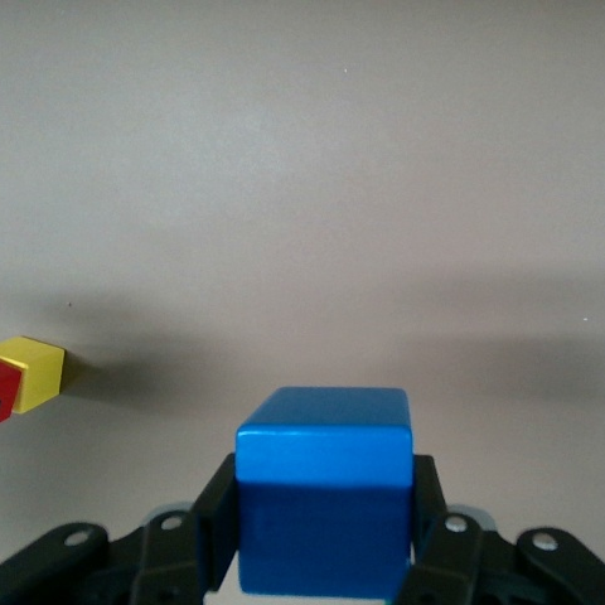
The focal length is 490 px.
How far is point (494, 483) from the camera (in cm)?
45.7
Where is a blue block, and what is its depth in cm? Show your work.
Pixel: (323, 487)
Edge pixels: (239, 491), (411, 494)
Size in the image = sqrt((411 - 239)^2 + (494 - 491)^2) = 172 px
Actual size: about 4.8 cm
Distance from the camera = focal length * actual size / size in the image = 490 * 4.8 / 172 = 13.7 cm
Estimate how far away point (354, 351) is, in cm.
44.2
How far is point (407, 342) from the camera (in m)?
0.436
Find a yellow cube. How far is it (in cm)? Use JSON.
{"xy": [30, 369], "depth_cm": 42.6}
